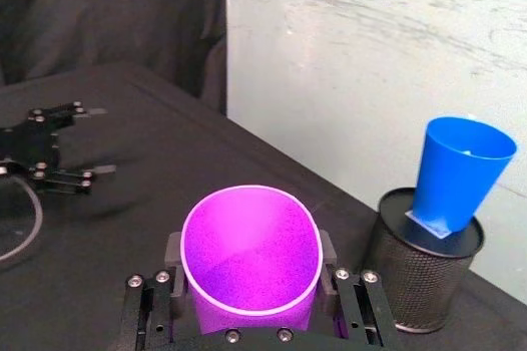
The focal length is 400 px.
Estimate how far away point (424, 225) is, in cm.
33.4
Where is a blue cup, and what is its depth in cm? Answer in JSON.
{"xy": [456, 173], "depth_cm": 29.5}
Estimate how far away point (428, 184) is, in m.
0.32
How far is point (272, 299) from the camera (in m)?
0.17
